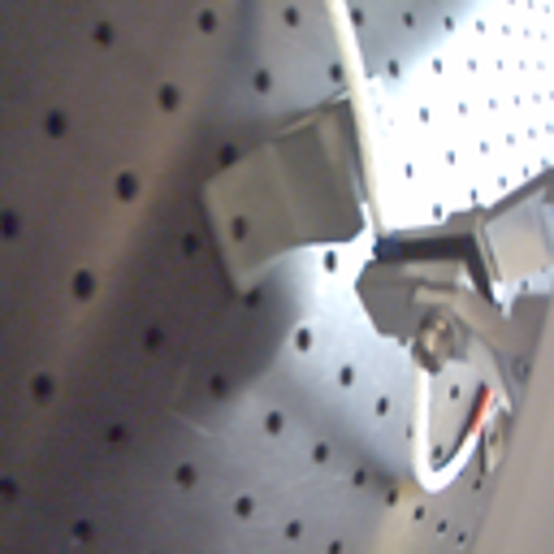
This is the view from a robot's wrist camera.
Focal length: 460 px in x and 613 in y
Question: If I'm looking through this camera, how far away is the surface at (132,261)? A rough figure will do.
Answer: 126 mm

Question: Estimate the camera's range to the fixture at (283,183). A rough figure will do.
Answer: 149 mm

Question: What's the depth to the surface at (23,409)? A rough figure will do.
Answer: 109 mm

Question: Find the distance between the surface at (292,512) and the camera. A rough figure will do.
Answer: 161 mm

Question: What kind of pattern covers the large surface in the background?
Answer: Rows of small dark holes.

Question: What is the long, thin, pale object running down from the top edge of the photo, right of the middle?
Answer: It looks like a pale cable or wire.

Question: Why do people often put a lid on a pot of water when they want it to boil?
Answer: The lid traps heat, so the water boils sooner.

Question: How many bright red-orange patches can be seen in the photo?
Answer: Just one.

